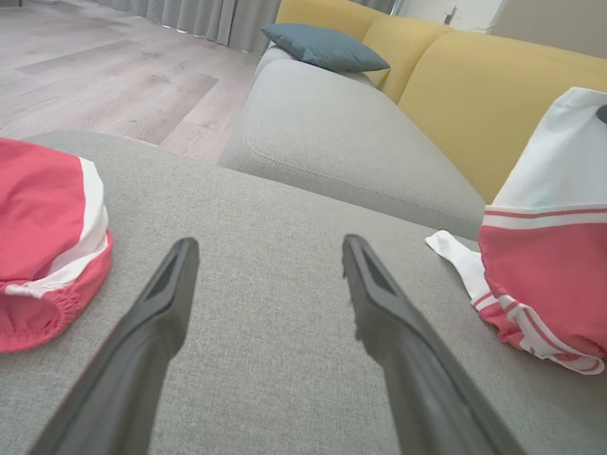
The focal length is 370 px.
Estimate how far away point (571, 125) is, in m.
0.278
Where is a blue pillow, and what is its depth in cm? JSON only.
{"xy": [323, 46], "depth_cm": 161.9}
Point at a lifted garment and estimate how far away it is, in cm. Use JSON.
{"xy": [582, 267], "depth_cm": 27.1}
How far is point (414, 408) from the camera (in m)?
0.062
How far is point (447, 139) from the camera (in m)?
1.090
